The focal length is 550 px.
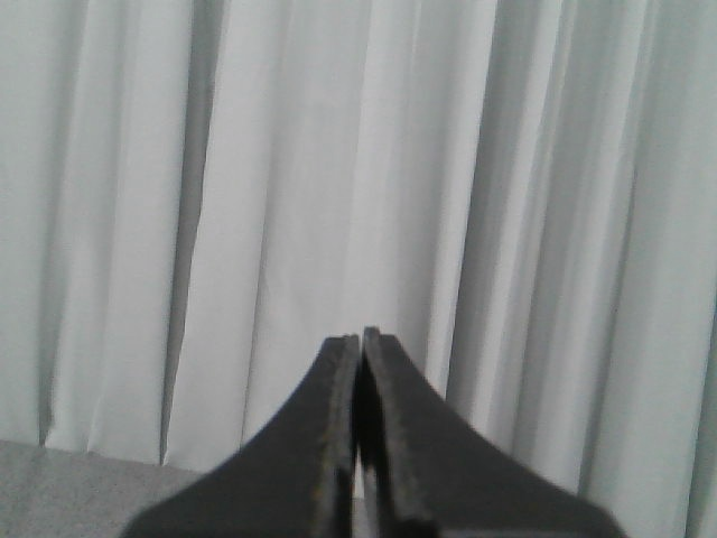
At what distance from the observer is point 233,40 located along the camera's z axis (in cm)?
64.0

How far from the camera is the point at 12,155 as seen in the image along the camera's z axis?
645mm

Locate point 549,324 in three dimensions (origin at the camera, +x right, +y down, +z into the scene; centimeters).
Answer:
(24.2, 10.2, 70.2)

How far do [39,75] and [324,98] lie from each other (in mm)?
331

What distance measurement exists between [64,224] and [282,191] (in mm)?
261

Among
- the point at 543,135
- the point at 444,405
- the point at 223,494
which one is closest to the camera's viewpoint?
the point at 223,494

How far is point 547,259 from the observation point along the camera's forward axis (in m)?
0.711

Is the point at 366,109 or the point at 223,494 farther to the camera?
the point at 366,109

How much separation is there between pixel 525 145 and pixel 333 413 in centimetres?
65.2

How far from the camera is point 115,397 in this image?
643 mm

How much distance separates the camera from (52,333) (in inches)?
25.98

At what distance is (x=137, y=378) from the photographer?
0.642m

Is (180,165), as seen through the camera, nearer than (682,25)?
Yes

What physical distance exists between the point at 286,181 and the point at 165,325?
8.87 inches

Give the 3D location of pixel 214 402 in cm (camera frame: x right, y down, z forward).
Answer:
(-16.9, 18.6, 64.5)

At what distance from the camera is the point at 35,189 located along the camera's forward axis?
25.48 inches

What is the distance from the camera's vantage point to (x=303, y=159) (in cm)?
69.3

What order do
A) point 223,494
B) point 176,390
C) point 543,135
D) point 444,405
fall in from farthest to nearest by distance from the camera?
point 543,135, point 176,390, point 444,405, point 223,494

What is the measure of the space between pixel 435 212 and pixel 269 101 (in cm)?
24.3

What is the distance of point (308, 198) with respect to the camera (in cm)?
68.8

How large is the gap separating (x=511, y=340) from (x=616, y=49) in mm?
383

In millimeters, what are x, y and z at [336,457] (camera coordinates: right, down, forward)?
(-3, 28, 72)

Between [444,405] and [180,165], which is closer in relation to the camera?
[444,405]
